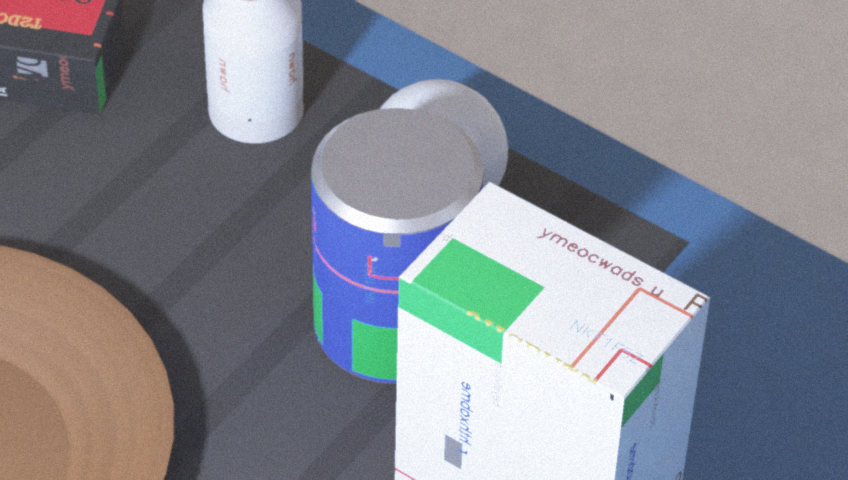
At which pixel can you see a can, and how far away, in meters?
(380, 224), 1.149 meters

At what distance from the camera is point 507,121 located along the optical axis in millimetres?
1342

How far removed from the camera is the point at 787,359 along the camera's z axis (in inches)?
49.02

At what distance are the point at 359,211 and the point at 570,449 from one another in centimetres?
15.4

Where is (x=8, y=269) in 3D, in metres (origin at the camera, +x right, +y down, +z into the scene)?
(-0.190, 0.013, 1.244)

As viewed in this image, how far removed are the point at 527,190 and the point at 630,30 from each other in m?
1.34

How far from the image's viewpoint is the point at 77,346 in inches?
48.21

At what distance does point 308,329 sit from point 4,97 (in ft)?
0.69

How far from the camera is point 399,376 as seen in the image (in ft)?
3.62

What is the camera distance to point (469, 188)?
3.814 ft

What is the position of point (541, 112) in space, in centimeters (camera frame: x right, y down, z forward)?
(5.8, -6.3, 134.7)

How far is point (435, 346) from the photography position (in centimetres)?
107.4

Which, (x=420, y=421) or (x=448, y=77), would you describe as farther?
(x=448, y=77)

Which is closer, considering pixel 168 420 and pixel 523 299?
pixel 523 299

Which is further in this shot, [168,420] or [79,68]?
[79,68]

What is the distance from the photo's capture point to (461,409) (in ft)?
3.58

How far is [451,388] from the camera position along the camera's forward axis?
1.09 metres

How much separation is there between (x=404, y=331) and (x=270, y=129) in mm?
267
